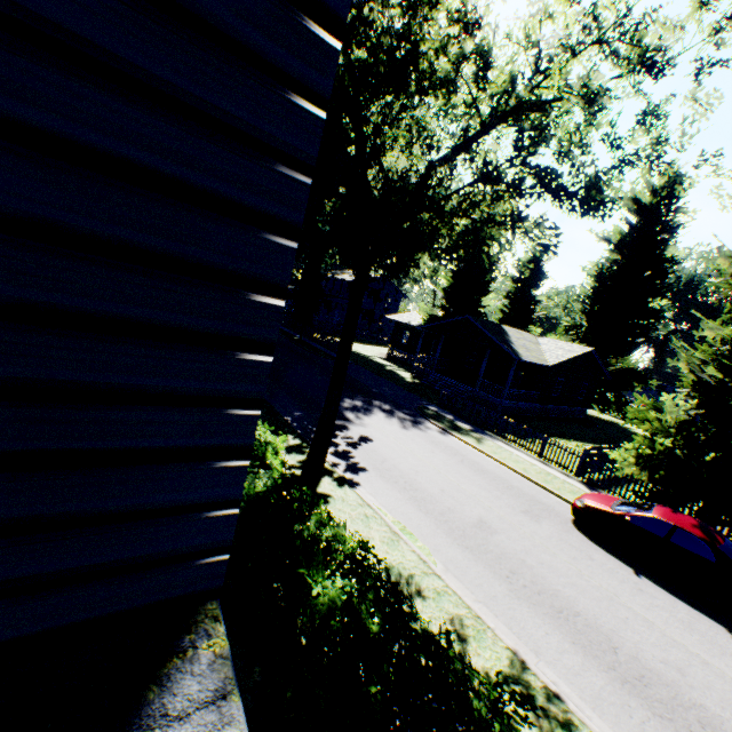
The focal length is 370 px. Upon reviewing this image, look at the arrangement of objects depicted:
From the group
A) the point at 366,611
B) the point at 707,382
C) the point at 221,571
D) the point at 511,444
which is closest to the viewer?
the point at 221,571

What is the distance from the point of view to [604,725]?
5.95 metres

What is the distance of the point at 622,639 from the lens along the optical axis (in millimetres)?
7918

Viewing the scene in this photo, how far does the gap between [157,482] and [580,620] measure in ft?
34.2

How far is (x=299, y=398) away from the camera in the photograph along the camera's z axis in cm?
1872

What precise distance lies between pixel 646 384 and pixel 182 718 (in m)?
43.7

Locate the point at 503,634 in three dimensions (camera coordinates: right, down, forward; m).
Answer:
(2.73, 5.31, 7.25)

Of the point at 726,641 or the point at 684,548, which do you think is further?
the point at 684,548

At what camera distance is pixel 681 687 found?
23.2 feet

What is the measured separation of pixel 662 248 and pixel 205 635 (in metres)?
45.2

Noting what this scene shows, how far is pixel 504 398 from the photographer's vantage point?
27.5 metres

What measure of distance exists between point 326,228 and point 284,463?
4799cm

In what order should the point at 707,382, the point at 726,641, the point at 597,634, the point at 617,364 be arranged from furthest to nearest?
the point at 617,364, the point at 707,382, the point at 726,641, the point at 597,634

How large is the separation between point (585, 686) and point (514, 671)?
1.44m

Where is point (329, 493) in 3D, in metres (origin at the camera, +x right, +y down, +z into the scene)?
(-1.03, 3.63, 10.43)

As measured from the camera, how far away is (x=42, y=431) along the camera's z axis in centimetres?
81

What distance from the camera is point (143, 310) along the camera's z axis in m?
0.86

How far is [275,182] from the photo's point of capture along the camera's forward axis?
37.1 inches

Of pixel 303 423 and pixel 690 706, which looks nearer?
pixel 690 706

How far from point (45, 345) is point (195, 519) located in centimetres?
61

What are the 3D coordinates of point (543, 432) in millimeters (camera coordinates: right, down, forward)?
(12171, 4579, 25047)

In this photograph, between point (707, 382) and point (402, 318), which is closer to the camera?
point (707, 382)

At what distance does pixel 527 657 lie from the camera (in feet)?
22.5
